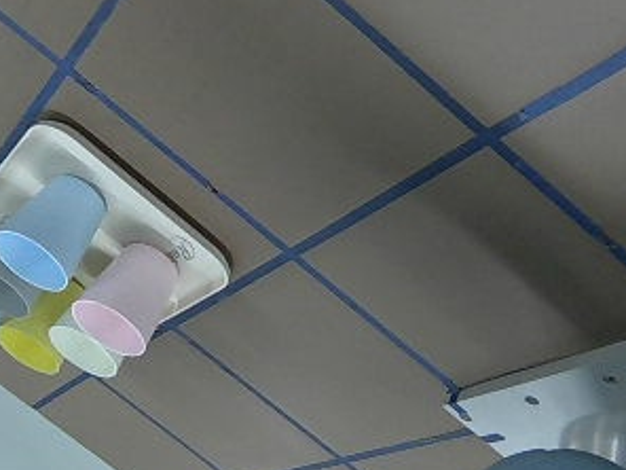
Question: Does point (x=563, y=229) lie farther from the camera than point (x=426, y=405)?
Answer: No

Question: Estimate depth: point (x=377, y=200). I need it in centimeters. Answer in a sentence.
Answer: I'd estimate 72.3cm.

Question: What depth would a depth sensor at the camera report for point (x=5, y=92) (centimeters)? Tell me briefly.
Answer: 81.8cm from the camera.

Question: How far from the camera would you say point (x=214, y=297) is (centimeters)? Answer in a sentence.
Answer: It's 92.4cm away.

Question: Compute the depth of point (x=168, y=447) in camera coordinates. I need it in centimeters. Tell me briefly.
Answer: Around 126.5cm.

Question: What is the true 3D distance from point (x=426, y=405) to point (x=377, y=200) (centimeters)? Answer in a sentence.
Answer: The distance is about 26.6cm.

Question: Distance of point (x=168, y=447) relative to point (x=563, y=229) (centimeters)? Answer in a sentence.
Answer: It comes to 74.7cm.

Question: Give me the depth of point (x=612, y=454). I need it in centimeters. Tell me briefly.
Answer: Close to 75.9cm.

